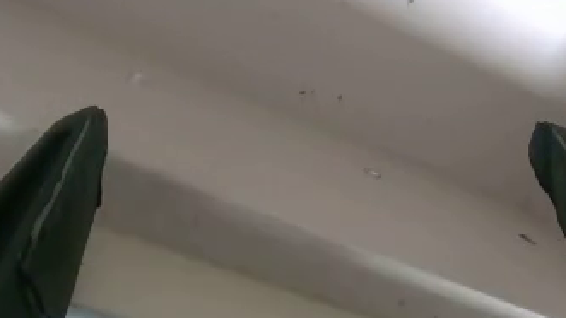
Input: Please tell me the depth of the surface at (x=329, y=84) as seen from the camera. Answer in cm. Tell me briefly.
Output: The surface at (x=329, y=84) appears at a camera distance of 28.3cm.
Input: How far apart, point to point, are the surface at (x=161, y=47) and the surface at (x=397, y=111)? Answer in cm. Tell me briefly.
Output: The estimated distance from the surface at (x=397, y=111) to the surface at (x=161, y=47) is 12.3cm.
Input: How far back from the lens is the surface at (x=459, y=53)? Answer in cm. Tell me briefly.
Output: The surface at (x=459, y=53) is at a depth of 28.4cm.
